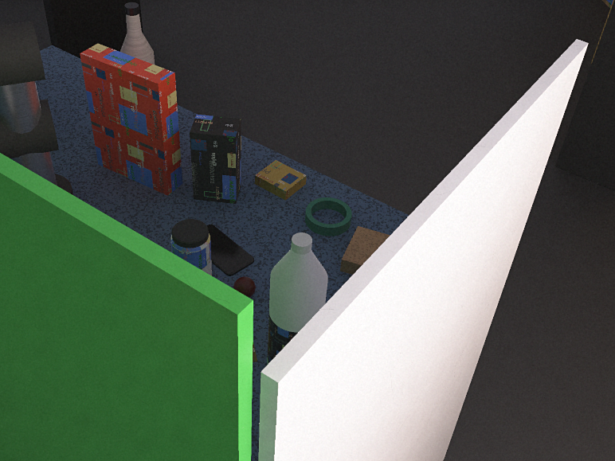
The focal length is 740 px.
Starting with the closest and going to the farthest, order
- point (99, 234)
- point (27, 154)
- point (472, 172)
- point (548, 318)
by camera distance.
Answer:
point (99, 234) < point (472, 172) < point (27, 154) < point (548, 318)

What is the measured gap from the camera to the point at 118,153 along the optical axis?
160.5 centimetres

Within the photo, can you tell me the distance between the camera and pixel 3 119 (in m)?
1.362

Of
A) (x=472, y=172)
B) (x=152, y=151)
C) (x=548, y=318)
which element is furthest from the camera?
(x=548, y=318)

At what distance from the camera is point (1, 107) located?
1.331 m

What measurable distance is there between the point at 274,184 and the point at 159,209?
0.252m

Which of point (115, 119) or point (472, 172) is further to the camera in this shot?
point (115, 119)

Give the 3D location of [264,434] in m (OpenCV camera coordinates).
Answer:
(-0.043, 0.203, 0.732)

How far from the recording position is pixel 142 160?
1.575 metres

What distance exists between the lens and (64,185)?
61.13 inches

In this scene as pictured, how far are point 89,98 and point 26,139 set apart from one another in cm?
19.9

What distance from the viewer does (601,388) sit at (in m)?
2.251

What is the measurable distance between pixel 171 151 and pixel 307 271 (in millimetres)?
591

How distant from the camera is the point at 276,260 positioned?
1.475 metres

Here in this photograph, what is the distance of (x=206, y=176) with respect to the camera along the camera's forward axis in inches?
61.08

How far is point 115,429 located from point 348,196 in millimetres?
869

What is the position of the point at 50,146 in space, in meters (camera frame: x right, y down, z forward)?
(-0.497, -0.162, 1.428)

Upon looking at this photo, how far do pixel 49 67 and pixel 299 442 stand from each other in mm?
1503

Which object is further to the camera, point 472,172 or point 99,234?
point 472,172

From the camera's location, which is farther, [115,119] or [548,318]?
[548,318]

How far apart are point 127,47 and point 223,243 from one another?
1.688 feet

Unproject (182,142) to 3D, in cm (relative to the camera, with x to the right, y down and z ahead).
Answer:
(-29.6, -20.8, 174.9)

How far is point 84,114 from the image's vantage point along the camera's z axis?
1.812 metres
